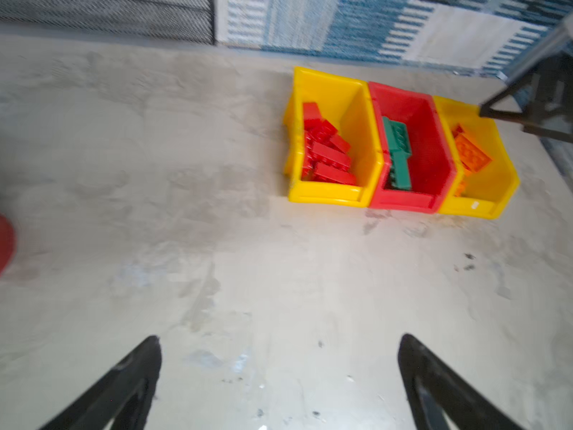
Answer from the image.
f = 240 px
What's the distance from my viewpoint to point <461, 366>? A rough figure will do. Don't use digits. Thirty-four centimetres
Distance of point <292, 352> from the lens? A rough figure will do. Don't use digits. Twenty-nine centimetres
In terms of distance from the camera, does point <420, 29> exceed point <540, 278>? Yes
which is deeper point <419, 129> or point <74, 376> Point <419, 129>
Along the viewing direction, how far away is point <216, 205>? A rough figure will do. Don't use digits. Thirty-three centimetres
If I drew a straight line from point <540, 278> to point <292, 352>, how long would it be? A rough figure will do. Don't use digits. Forty-six centimetres
